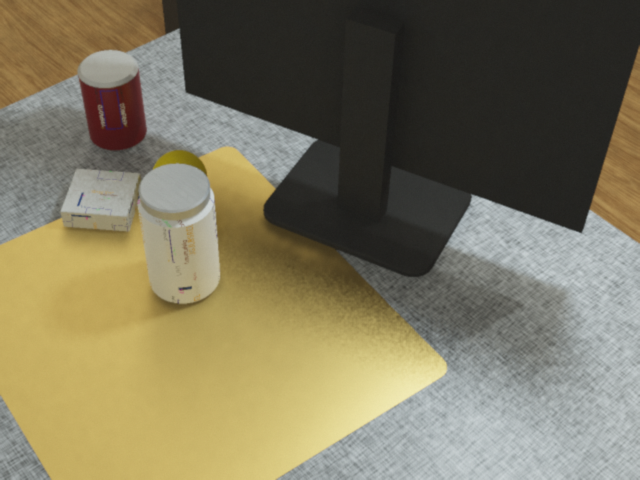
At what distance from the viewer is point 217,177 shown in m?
1.259

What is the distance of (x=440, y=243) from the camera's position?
1.175 metres

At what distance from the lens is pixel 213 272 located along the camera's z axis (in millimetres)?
1105

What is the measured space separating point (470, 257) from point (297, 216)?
0.691 ft

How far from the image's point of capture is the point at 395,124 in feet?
3.649

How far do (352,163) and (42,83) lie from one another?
163.5 cm

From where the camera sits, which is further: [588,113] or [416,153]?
[416,153]

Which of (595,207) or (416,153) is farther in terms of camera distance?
(595,207)

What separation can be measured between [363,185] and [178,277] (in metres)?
0.243

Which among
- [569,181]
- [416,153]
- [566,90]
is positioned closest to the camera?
[566,90]

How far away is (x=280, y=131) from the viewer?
1323 millimetres

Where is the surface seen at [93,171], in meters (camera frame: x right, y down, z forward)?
(-0.276, -0.084, 1.223)

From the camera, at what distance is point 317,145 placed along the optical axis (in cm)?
128.9

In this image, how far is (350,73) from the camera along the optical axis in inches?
41.76

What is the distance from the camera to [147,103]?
4.452ft

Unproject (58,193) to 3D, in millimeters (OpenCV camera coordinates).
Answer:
(-322, -57, 1234)

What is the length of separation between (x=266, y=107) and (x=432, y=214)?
23.7cm
